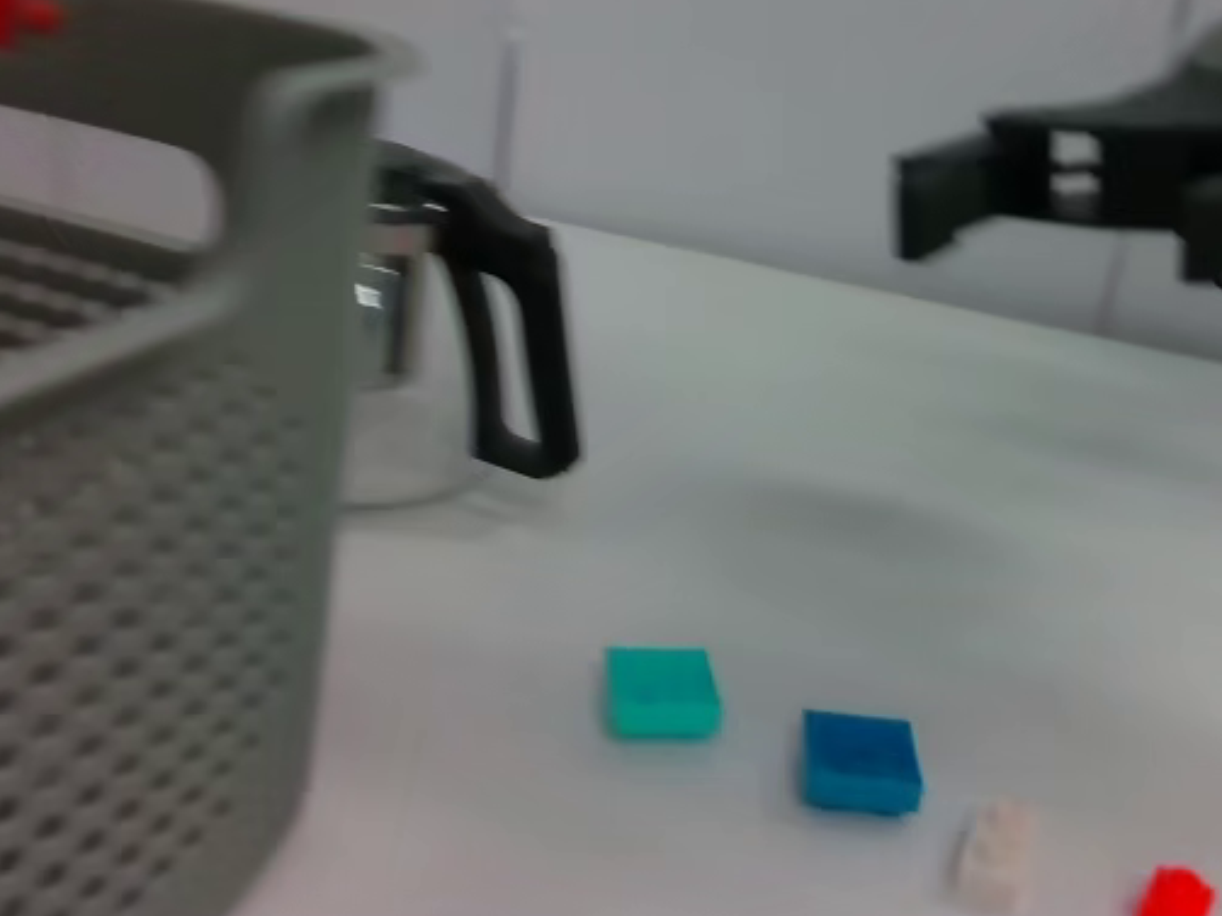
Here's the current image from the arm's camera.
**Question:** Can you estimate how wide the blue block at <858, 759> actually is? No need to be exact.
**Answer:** 3 centimeters wide.

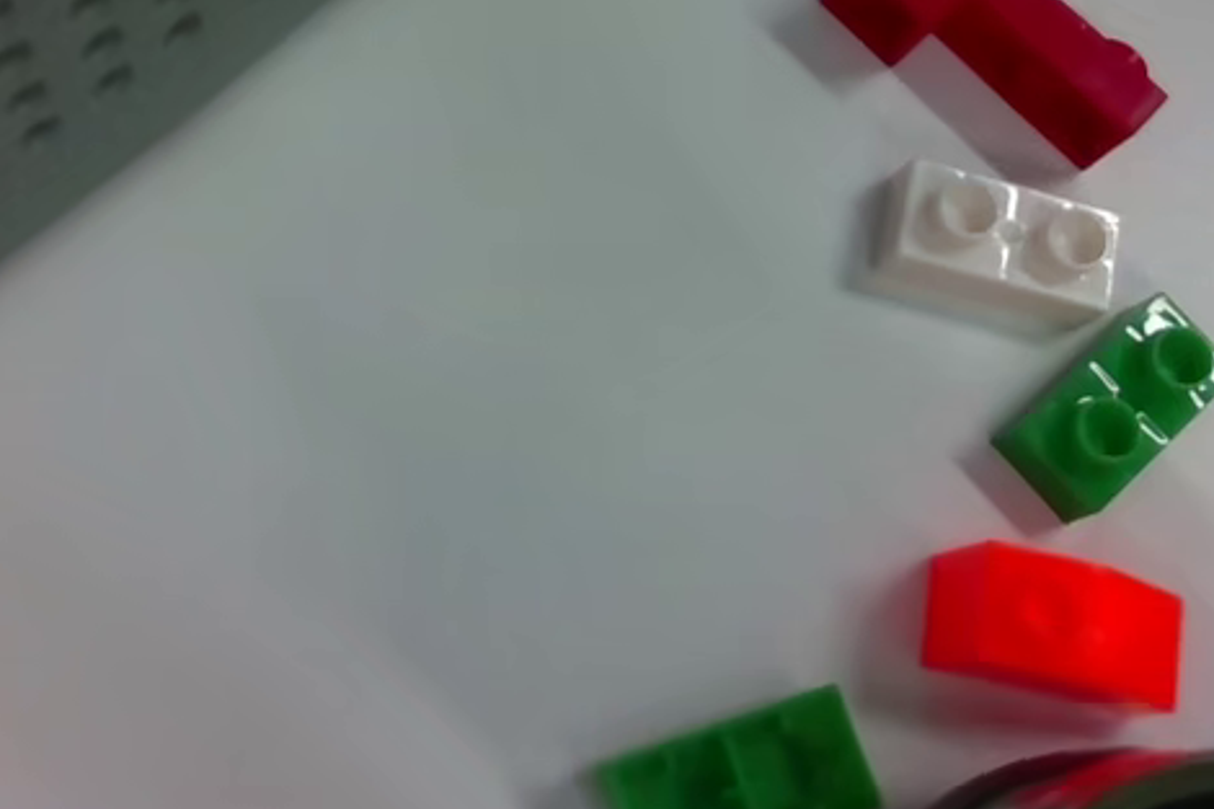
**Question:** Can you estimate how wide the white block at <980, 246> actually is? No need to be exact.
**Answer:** 2 centimeters wide.

